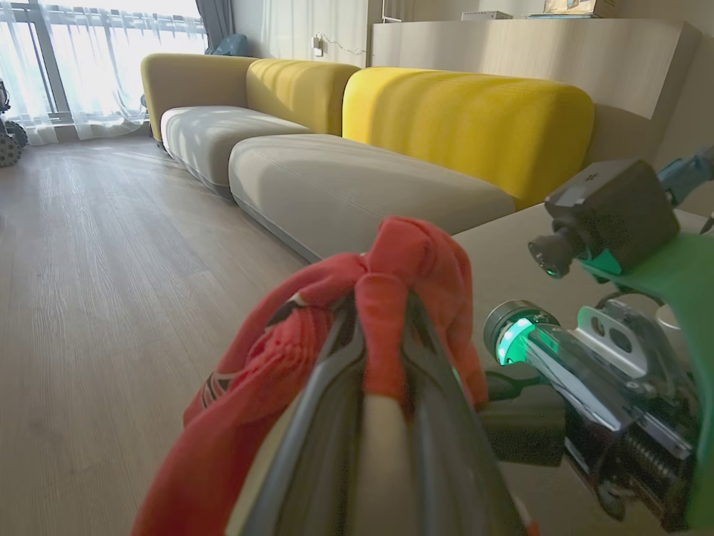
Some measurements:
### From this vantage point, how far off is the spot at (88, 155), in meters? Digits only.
2.626

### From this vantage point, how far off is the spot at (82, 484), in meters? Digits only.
0.667

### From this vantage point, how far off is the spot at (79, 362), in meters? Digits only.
0.925

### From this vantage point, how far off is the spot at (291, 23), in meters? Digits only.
2.594

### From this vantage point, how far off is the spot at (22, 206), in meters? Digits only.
1.774

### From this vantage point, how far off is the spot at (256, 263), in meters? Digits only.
1.352

